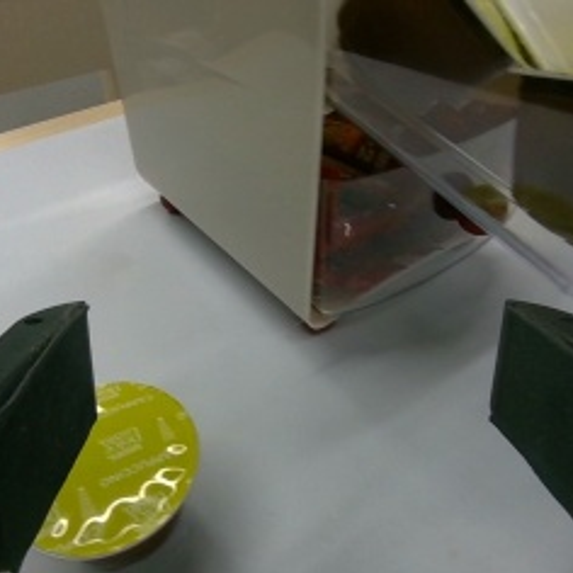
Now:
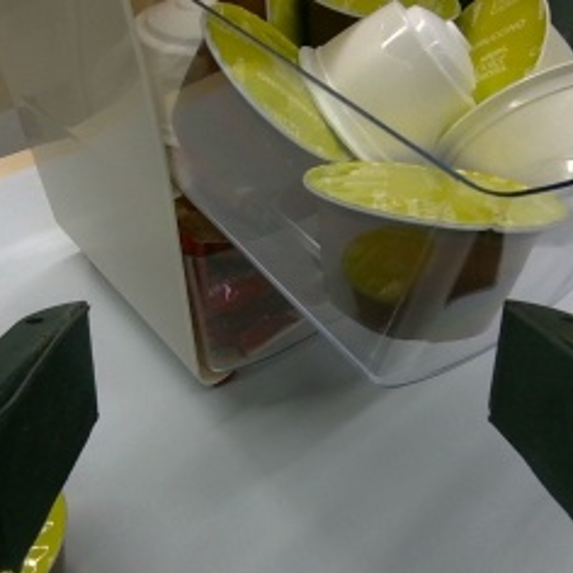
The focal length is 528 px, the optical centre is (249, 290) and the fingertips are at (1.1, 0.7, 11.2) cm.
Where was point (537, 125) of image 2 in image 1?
out of view
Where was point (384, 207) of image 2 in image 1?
out of view
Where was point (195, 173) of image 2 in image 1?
[355, 85]
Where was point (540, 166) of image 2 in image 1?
out of view
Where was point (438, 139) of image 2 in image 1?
out of view
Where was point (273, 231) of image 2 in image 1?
[432, 153]
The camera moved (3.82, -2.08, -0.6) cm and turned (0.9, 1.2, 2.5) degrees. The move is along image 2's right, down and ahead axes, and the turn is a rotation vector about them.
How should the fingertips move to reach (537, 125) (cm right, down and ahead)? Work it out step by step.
Match in image 1: out of view, so can't triangulate
Depth: about 12.4 cm
Right of the camera = (x - centre x) * depth / focal length = (537 - 249) * 12.4 / 528 = 6.8 cm
Down from the camera = (y - centre y) * depth / focal length = (125 - 290) * 12.4 / 528 = -3.9 cm
From the fingertips = (right, down, depth) - fingertips = (6.8, -3.9, 12.4) - (1.1, 0.7, 11.2) = (5.7, -4.6, 1.2) cm
Would the fingertips close on that exact spot? no
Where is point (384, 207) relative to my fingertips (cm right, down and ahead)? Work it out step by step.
Match in image 1: out of view, so can't triangulate
Depth: about 9.6 cm
Right of the camera = (x - centre x) * depth / focal length = (384 - 249) * 9.6 / 528 = 2.5 cm
Down from the camera = (y - centre y) * depth / focal length = (207 - 290) * 9.6 / 528 = -1.5 cm
From the fingertips = (right, down, depth) - fingertips = (2.5, -1.5, 9.6) - (1.1, 0.7, 11.2) = (1.4, -2.2, -1.6) cm
Would the fingertips close on that exact spot? no
